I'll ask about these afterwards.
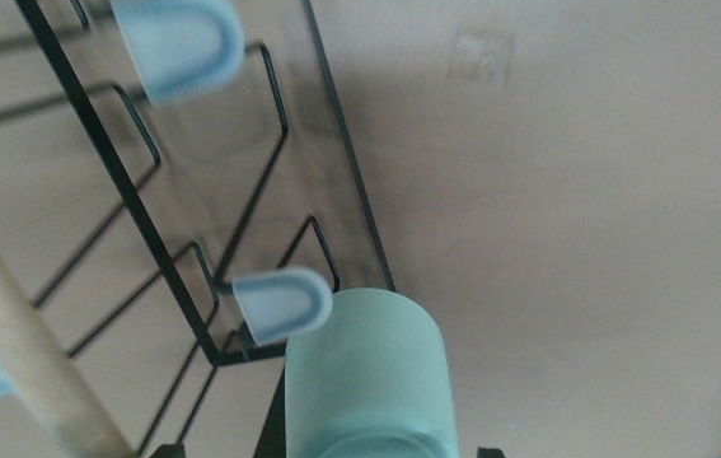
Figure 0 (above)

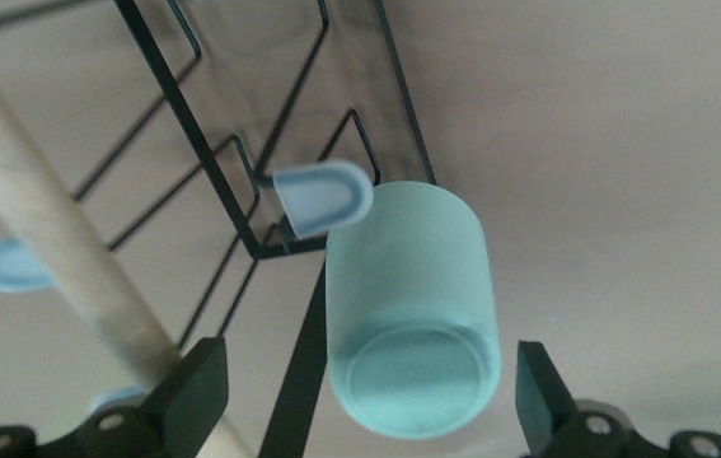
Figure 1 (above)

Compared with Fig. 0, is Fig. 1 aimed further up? no
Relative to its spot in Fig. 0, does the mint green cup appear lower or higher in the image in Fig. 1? higher
